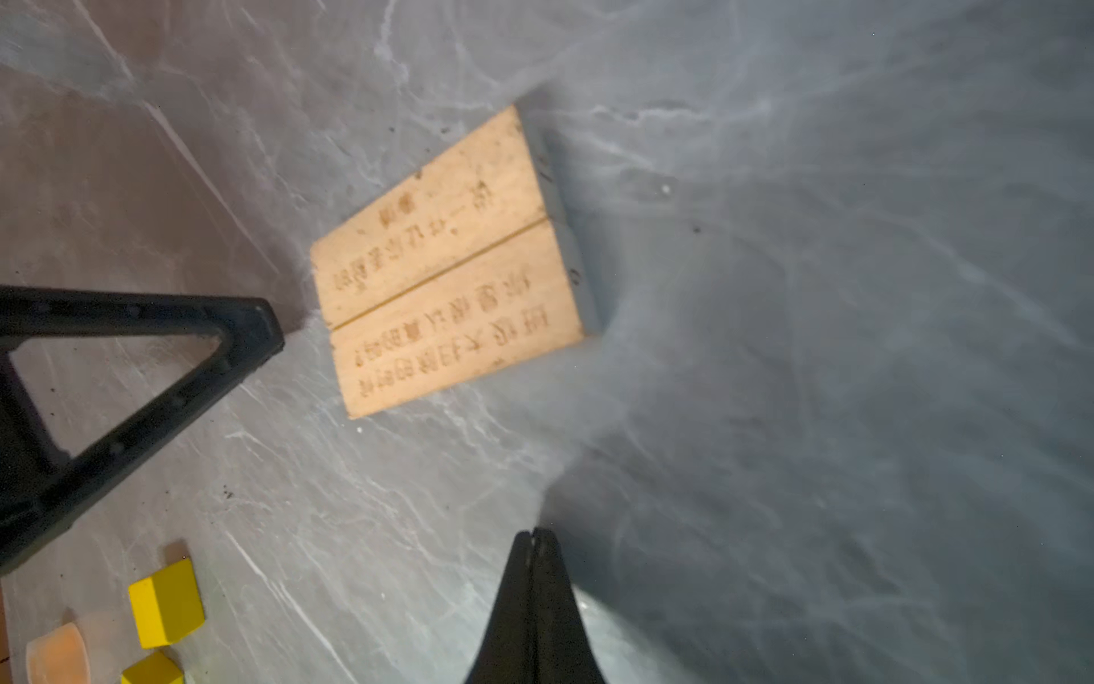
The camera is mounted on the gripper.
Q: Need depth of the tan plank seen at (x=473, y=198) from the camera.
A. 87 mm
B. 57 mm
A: A.
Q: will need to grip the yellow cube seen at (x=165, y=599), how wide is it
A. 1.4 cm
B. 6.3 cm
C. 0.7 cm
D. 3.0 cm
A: D.
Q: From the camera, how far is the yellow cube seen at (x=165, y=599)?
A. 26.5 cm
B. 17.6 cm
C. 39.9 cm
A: B.
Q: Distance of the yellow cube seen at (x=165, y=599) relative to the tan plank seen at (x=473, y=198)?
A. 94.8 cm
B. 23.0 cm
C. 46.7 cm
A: B.
